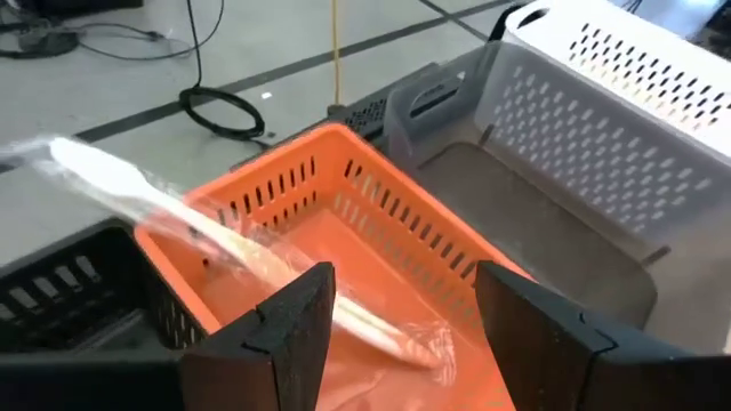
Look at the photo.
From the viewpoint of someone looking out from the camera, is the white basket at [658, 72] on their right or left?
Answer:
right
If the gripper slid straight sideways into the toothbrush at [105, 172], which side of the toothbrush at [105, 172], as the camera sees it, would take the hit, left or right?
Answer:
right
